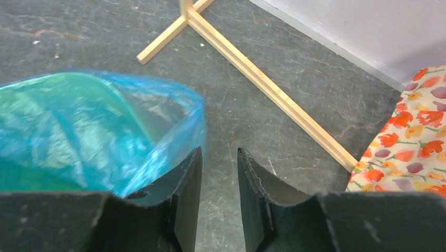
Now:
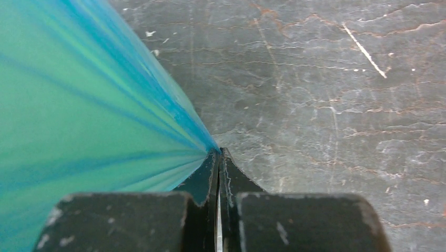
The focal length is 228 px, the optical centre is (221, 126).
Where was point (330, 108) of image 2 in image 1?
hidden
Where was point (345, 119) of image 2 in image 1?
hidden
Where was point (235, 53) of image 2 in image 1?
[214, 159]
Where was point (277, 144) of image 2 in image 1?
[226, 212]
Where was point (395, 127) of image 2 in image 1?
hidden
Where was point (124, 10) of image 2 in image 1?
hidden
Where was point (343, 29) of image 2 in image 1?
[268, 160]
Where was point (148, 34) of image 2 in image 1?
hidden
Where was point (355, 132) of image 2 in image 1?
hidden
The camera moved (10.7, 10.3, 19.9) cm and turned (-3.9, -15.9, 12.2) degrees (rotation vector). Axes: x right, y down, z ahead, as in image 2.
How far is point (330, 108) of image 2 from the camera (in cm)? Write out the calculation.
Match in image 1: hidden, so can't triangulate
Depth ≈ 22.7 cm
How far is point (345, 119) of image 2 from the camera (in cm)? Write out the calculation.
Match in image 1: hidden, so can't triangulate
Depth ≈ 22.4 cm
